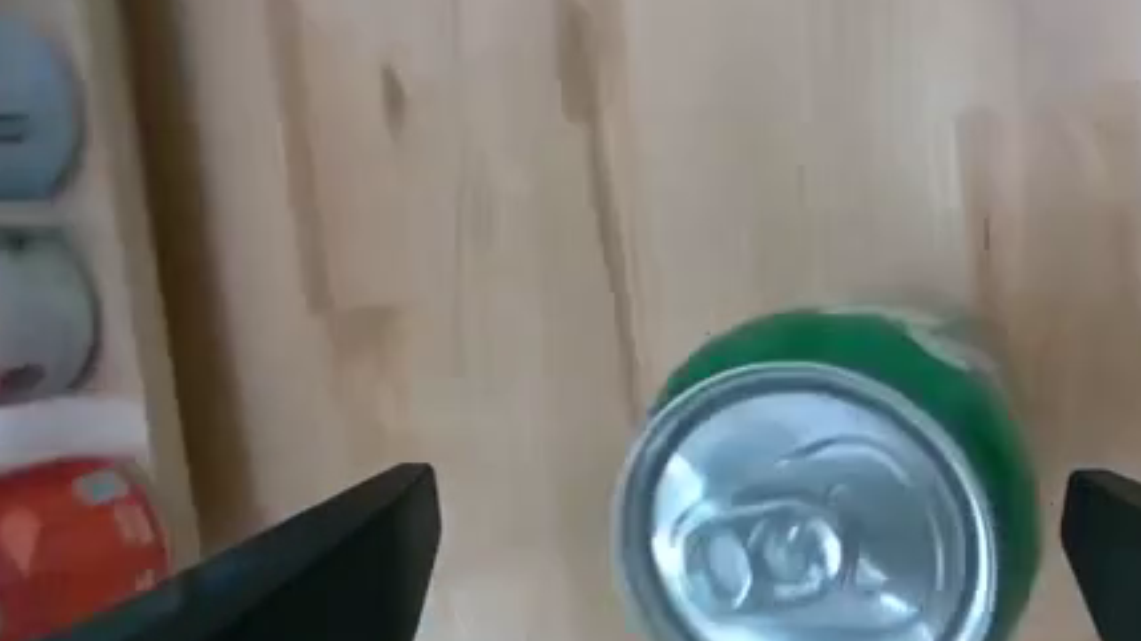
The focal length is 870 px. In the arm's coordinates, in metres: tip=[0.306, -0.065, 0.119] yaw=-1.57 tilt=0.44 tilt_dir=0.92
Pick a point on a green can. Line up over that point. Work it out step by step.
Green can: pixel (828, 530)
Where the gripper would land: (774, 486)
Gap right in the image ≈ 0.007 m
Gap up in the image ≈ -0.005 m
Image right, in the arm's axes = (cos(yaw), sin(yaw)) = (cos(-1.57), sin(-1.57)) = (0.001, -1.000)
Image up, in the arm's axes = (-sin(yaw), cos(yaw)) = (1.000, 0.001)
Move = gap right × image right + gap up × image up = 0.007 × (0.001, -1.000) + (-0.005) × (1.000, 0.001) = (-0.005, -0.007) m
Goal = tip + move = (0.306, -0.065) + (-0.005, -0.007) = (0.301, -0.072) m
Distance to move = √((-0.005)² + (-0.007)²) = 0.009 m
Lined up before moving (within 0.02 m)? 0.009 < 0.02, so yes
